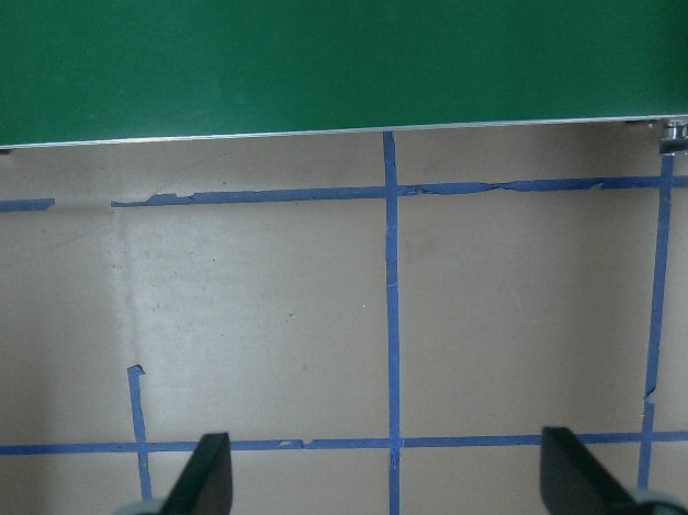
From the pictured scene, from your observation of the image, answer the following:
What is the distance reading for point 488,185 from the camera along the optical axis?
1.466 ft

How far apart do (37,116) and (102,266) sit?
146 millimetres

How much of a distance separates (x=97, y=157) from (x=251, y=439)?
0.985 feet

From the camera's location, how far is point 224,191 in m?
0.45

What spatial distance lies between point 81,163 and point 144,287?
0.405ft

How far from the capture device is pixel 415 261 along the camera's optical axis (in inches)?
18.11

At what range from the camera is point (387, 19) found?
0.36 metres

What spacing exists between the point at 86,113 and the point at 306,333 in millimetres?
256

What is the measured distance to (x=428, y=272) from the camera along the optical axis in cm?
46.1

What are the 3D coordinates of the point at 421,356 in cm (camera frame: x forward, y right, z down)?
(47.5, 7.3, 9.3)

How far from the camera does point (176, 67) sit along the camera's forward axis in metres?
0.37

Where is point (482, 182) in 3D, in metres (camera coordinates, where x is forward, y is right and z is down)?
(0.447, 0.122, -0.066)

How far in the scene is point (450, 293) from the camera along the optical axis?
0.46 m

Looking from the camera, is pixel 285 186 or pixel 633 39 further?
pixel 285 186

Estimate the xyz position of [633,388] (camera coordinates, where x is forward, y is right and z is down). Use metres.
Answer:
(0.475, 0.272, 0.123)

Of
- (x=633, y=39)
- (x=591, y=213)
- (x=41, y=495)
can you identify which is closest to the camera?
(x=633, y=39)

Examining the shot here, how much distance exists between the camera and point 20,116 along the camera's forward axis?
1.238ft

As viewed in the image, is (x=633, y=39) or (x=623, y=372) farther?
(x=623, y=372)

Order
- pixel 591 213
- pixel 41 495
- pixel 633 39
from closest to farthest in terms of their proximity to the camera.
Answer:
1. pixel 633 39
2. pixel 591 213
3. pixel 41 495

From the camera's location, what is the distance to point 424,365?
1.562 ft

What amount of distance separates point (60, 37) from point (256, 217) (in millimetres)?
198

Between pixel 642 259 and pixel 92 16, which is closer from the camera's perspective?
pixel 92 16

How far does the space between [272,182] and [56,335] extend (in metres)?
0.25
